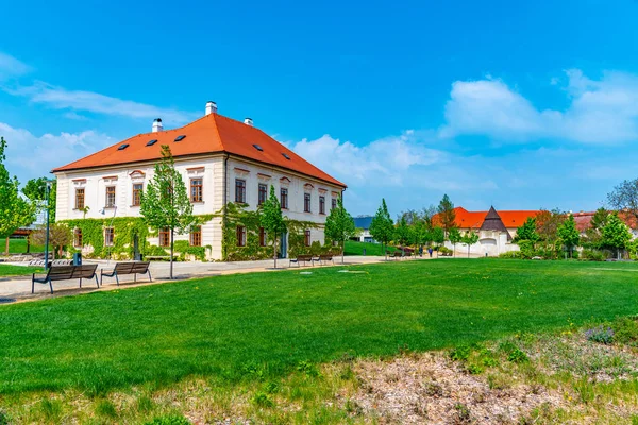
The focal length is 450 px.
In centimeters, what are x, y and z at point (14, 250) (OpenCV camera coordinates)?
(-3002, 372, 4406)

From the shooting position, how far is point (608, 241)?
46.5 m

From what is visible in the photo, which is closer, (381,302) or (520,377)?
(520,377)

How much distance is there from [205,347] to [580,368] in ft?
17.1

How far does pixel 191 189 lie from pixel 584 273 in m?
25.3

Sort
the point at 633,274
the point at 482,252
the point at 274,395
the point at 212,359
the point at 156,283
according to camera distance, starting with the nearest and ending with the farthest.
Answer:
the point at 274,395
the point at 212,359
the point at 156,283
the point at 633,274
the point at 482,252

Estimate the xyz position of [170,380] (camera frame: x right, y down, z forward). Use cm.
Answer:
(-174, 198, 524)

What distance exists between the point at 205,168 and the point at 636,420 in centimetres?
3073

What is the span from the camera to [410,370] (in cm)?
585

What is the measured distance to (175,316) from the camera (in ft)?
30.5

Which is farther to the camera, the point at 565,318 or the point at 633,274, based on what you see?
the point at 633,274

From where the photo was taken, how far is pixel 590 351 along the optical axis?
6.74m

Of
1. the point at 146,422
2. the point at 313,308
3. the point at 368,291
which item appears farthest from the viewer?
the point at 368,291

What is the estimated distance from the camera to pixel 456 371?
584 cm

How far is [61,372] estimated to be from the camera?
5.47 meters

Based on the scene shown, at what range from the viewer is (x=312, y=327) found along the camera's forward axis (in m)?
8.05

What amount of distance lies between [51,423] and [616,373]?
256 inches

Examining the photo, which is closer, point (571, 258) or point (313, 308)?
point (313, 308)

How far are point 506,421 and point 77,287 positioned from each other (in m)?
14.7

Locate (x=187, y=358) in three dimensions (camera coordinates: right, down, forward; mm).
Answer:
(-1785, 1988, 6078)

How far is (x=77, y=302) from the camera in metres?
11.2

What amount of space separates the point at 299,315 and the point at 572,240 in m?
46.2

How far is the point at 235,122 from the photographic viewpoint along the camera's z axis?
41.3m
